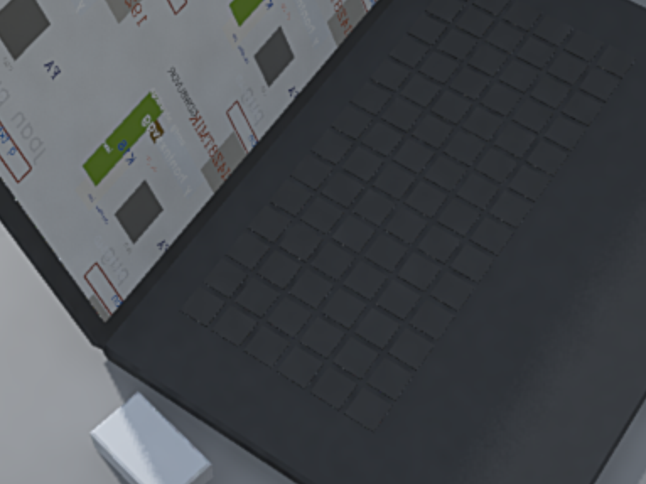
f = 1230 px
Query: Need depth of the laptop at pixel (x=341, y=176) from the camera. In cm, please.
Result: Roughly 63.7 cm.
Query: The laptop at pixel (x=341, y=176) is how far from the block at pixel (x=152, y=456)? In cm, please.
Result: Roughly 18.0 cm.
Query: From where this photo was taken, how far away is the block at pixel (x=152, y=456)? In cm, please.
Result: Roughly 54.7 cm.
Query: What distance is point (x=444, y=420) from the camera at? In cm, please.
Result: Roughly 57.1 cm.
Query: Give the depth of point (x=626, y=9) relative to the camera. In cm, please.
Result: Roughly 70.1 cm.
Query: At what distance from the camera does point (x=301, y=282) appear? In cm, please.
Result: Roughly 60.4 cm.
